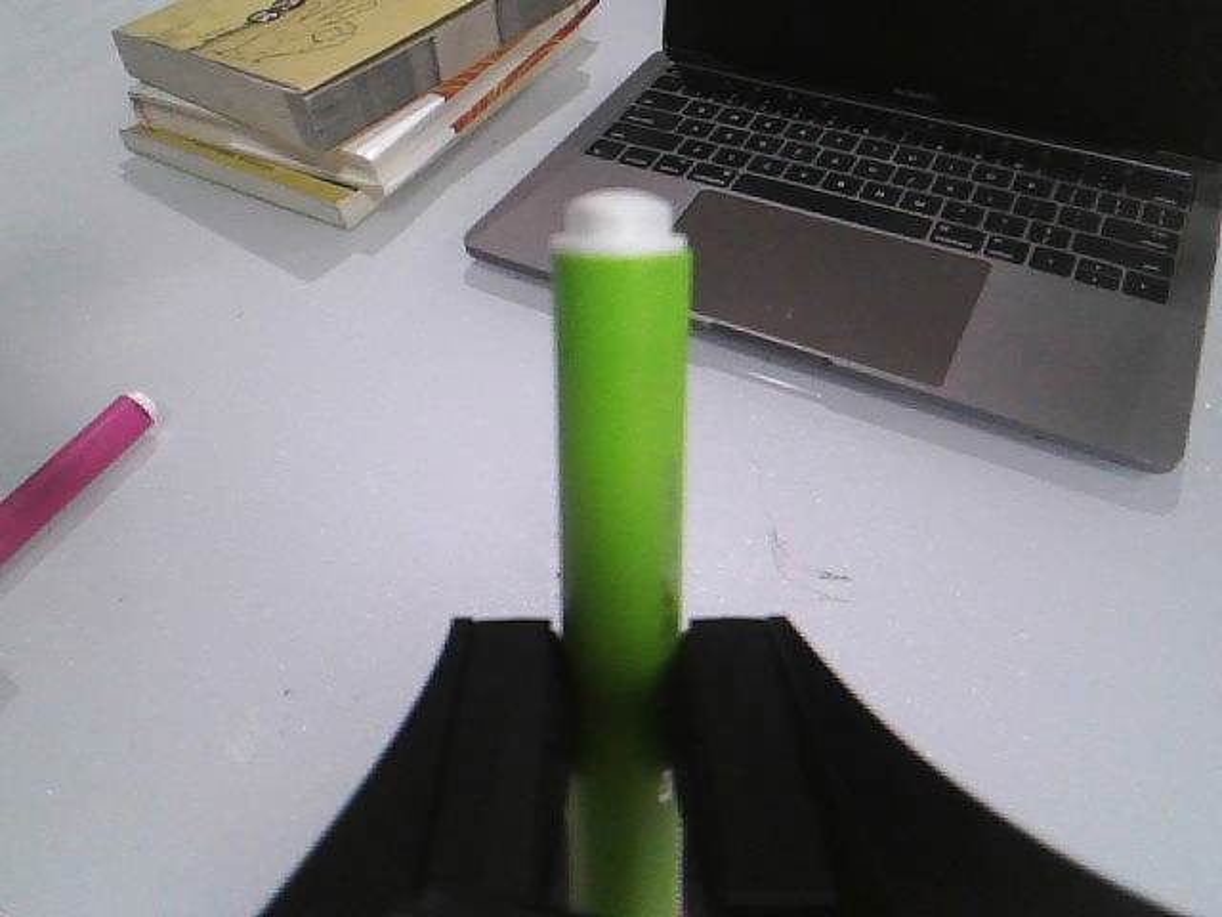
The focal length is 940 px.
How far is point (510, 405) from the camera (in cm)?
37.1
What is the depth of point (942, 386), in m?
0.36
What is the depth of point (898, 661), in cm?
29.2
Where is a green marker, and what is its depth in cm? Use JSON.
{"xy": [621, 266], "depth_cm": 9.5}
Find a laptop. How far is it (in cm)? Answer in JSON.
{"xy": [948, 201], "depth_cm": 43.8}
